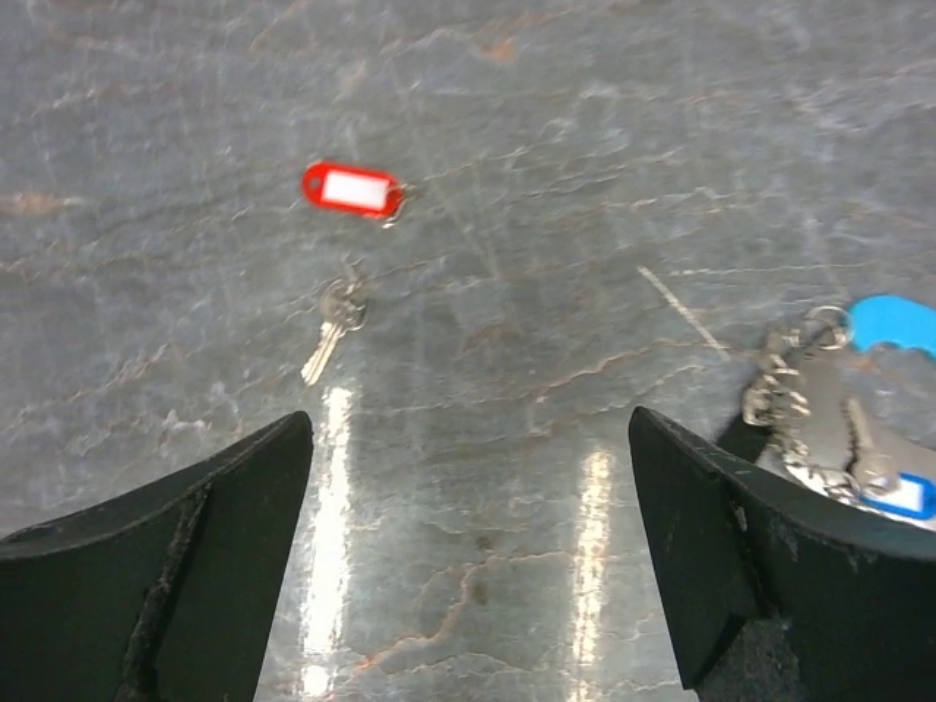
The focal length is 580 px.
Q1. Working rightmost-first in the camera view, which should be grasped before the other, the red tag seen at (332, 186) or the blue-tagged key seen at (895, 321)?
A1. the blue-tagged key

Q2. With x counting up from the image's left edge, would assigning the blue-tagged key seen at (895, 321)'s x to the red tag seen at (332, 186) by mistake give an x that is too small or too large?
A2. too large

